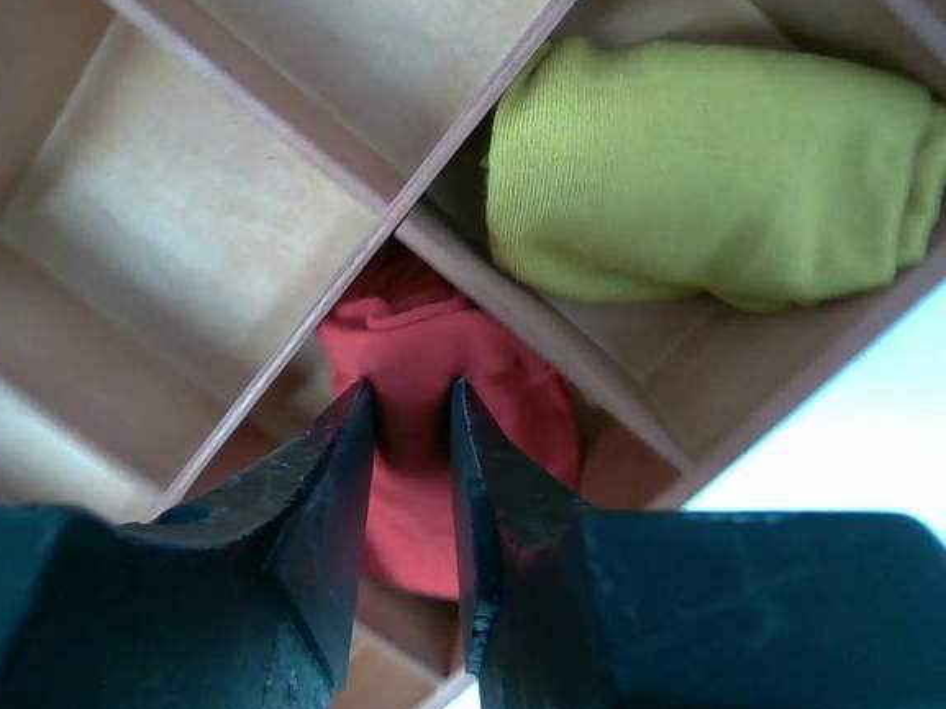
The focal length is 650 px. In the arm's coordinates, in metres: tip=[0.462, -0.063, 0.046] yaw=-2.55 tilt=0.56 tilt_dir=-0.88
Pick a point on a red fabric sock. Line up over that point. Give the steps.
Red fabric sock: at (405, 332)
Spot straight below the gripper: (411, 400)
Error right in the image ≈ 0.001 m
Error up in the image ≈ 0.021 m
Image right, in the arm's axes = (cos(yaw), sin(yaw)) = (cos(-2.55), sin(-2.55)) = (-0.830, -0.558)
Image up, in the arm's axes = (-sin(yaw), cos(yaw)) = (0.558, -0.830)
Move = error right × image right + error up × image up = 0.001 × (-0.830, -0.558) + 0.021 × (0.558, -0.830) = (0.011, -0.018) m
New position = tip + move = (0.462, -0.063) + (0.011, -0.018) = (0.473, -0.081) m
Length of the move = √(0.011² + (-0.018)²) = 0.021 m
Already lined up (within 0.02 m)? 0.021 ≥ 0.02, so no
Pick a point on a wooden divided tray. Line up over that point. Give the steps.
Wooden divided tray: at (168, 133)
Spot straight below the gripper: (411, 400)
Error right in the image ≈ -0.065 m
Error up in the image ≈ 0.058 m
Image right, in the arm's axes = (cos(yaw), sin(yaw)) = (cos(-2.55), sin(-2.55)) = (-0.830, -0.558)
Image up, in the arm's axes = (-sin(yaw), cos(yaw)) = (0.558, -0.830)
Move = error right × image right + error up × image up = -0.065 × (-0.830, -0.558) + 0.058 × (0.558, -0.830) = (0.086, -0.012) m
New position = tip + move = (0.462, -0.063) + (0.086, -0.012) = (0.548, -0.075) m
Length of the move = √(0.086² + (-0.012)²) = 0.087 m
Already lined up (within 0.02 m)? 0.087 ≥ 0.02, so no
